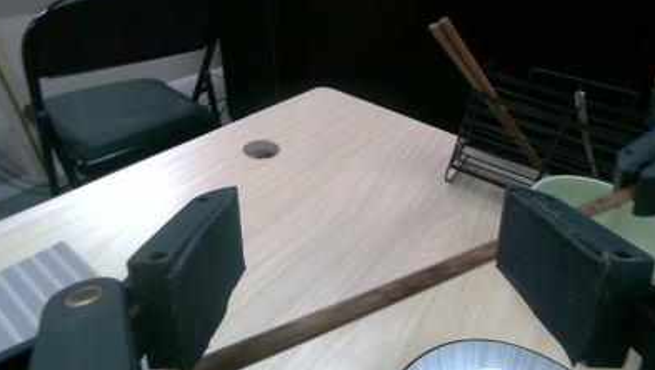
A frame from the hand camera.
In this photo, of the spot at (115,212) and the spot at (60,157), the one closer to the camera is the spot at (115,212).
Seen from the camera, the spot at (527,339) lies at a depth of thirty centimetres.
The 3D distance between the spot at (374,9) and the spot at (60,157) comes to ninety-eight centimetres.
The distance between the lens and the spot at (514,319) is thirty-two centimetres.
From the lens, the spot at (415,35) is about one hundred twelve centimetres away.
The distance between the lens and the spot at (374,9) is one hundred eighteen centimetres.
The distance separating the spot at (495,112) and the spot at (415,35) is roughly eighty-one centimetres.
